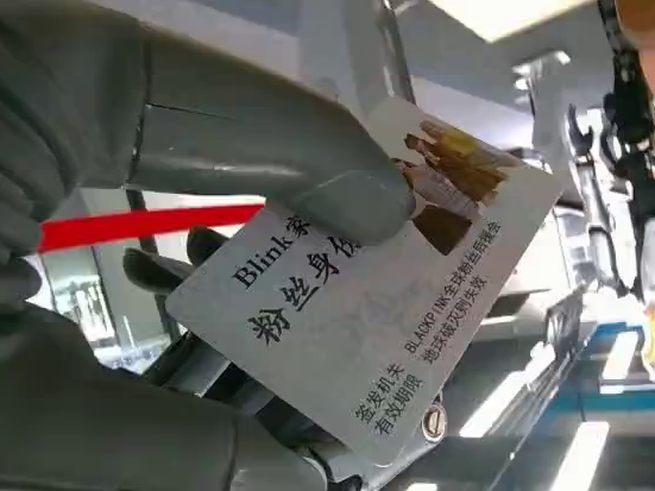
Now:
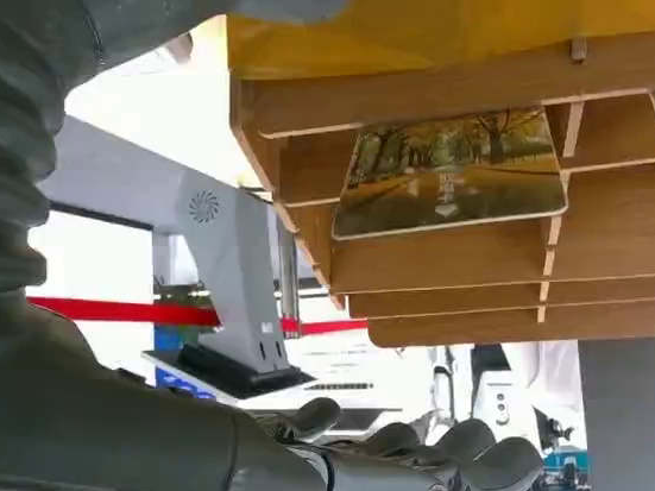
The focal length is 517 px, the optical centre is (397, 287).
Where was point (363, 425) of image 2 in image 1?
[513, 309]
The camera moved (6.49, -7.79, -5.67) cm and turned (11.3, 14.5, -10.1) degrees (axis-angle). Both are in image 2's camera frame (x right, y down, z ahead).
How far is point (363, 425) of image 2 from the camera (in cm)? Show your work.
Match in image 1: (513, 309)
Lens distortion: small
Without the rotation = (513, 309) rotated by (-11.3, -14.5, 10.1) degrees = (367, 421)
Shift in x = 367 - 363 = 4 px, too small to triangulate
Depth by eye ≈ 798.1 cm
